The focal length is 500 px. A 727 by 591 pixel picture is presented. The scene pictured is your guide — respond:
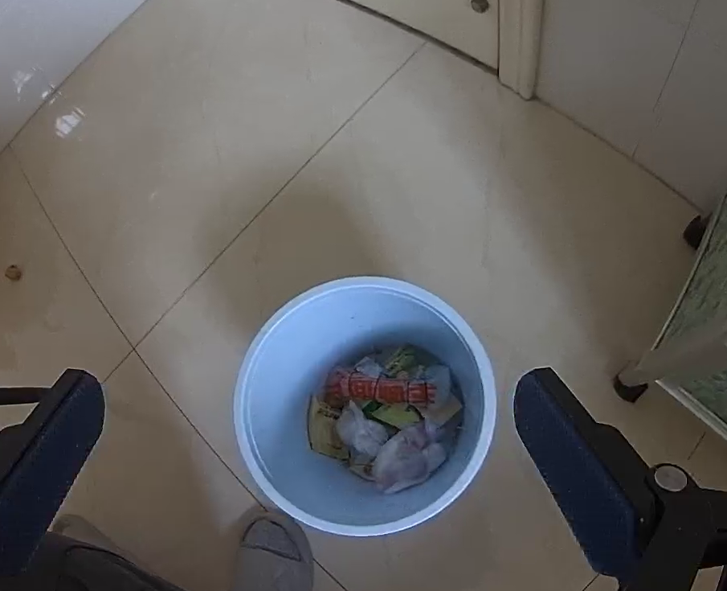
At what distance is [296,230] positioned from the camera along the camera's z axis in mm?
830

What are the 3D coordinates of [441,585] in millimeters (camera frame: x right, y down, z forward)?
(124, 428, 633)

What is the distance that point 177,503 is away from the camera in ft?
2.396

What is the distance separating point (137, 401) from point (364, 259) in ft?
1.521

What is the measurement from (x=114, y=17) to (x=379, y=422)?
4.018 ft

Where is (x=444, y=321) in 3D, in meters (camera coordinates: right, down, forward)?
(0.079, 0.026, 0.481)

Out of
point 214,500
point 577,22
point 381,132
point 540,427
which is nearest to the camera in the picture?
point 540,427

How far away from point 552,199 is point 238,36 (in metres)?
0.768

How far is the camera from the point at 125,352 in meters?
0.819

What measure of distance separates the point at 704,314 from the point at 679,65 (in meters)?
0.322

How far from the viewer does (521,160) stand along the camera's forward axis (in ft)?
2.585

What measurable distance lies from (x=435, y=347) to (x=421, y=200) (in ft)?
0.923

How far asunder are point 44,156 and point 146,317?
566 millimetres

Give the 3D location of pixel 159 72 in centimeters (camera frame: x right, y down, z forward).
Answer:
(-47.3, -51.5, 100.2)

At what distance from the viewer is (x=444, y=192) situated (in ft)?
2.622

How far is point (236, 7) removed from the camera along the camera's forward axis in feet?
3.345

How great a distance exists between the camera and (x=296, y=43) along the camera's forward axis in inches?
37.32

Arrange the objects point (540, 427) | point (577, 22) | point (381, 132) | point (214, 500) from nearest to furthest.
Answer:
point (540, 427) < point (577, 22) < point (214, 500) < point (381, 132)

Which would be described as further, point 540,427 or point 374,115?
point 374,115

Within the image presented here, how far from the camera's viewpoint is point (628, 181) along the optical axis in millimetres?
740

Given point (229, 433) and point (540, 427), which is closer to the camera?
point (540, 427)

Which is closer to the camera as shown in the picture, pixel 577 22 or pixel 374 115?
pixel 577 22

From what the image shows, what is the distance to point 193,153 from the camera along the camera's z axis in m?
0.915
